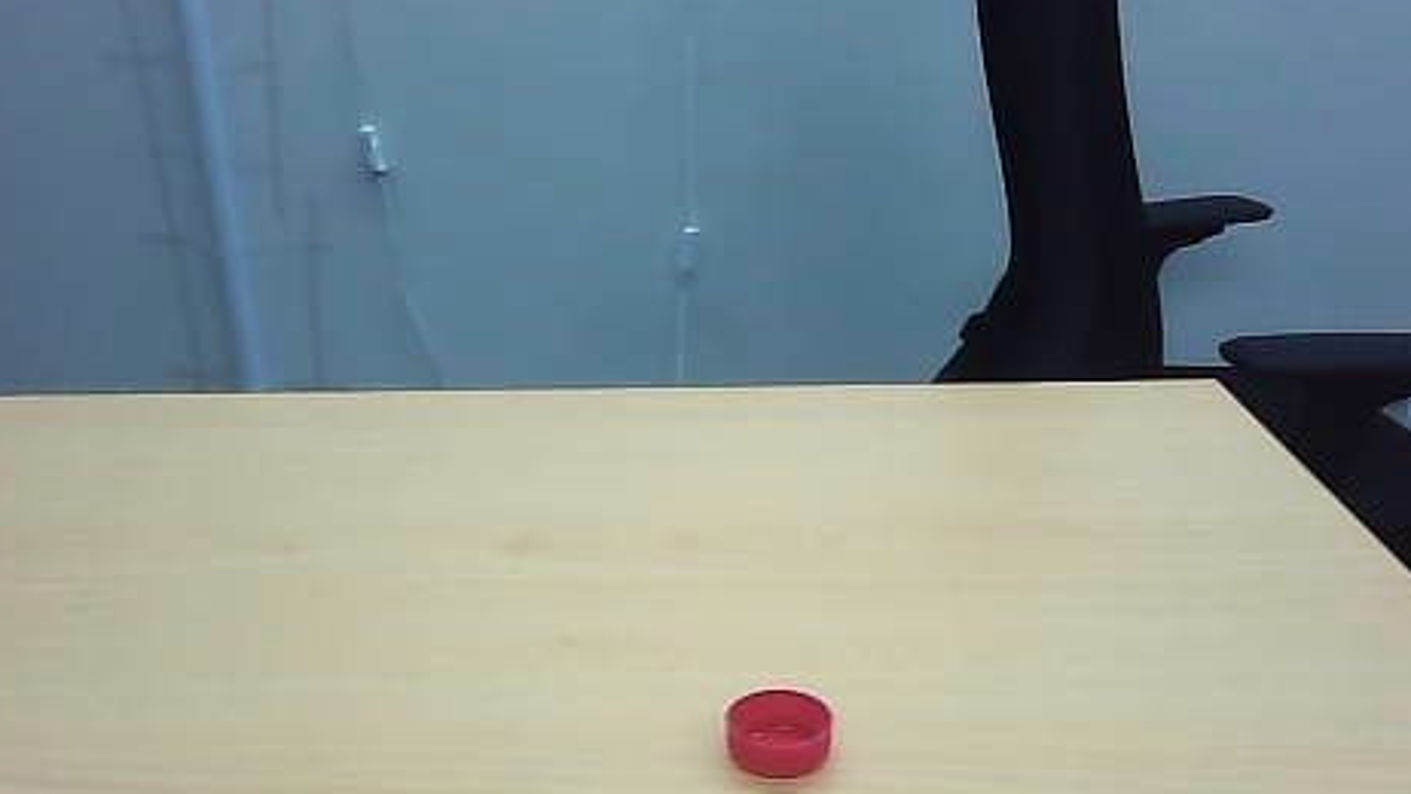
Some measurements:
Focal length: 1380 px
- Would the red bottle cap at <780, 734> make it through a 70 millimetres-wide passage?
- yes
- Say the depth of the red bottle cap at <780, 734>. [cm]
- 42.3 centimetres, roughly.
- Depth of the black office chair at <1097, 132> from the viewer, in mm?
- Its depth is about 1225 millimetres.
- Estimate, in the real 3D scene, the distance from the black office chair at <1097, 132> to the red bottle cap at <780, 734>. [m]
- My estimate is 0.953 metres.
